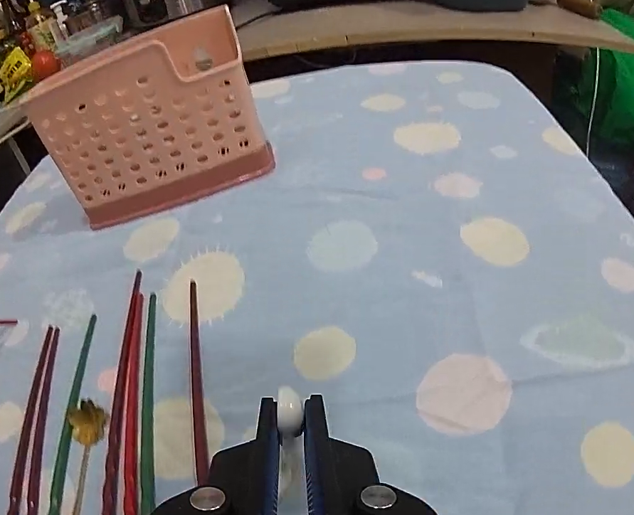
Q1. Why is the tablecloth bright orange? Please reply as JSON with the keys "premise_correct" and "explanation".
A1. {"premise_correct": false, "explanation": "The tablecloth isn't bright orange; it is light blue with pale yellow, pink and white shapes."}

Q2. Camera distance of pixel [317, 190], in inches?
A2. about 13.7 inches

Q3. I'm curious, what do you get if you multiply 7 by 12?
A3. Multiplying 7 by 12 gives 84.

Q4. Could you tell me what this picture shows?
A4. A black gripper holds something white over a table with a light blue patterned cloth, where several red and green sticks lie near a pink perforated basket.

Q5. depth of the tabletop located at [504, 196]
(Unit: inches)
A5. about 12.2 inches

Q6. What distance is there between the tabletop located at [504, 196] and pixel [447, 195], in inches?
A6. about 1.7 inches

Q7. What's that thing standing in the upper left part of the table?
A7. It's a pink plastic basket with rows of holes in its side.

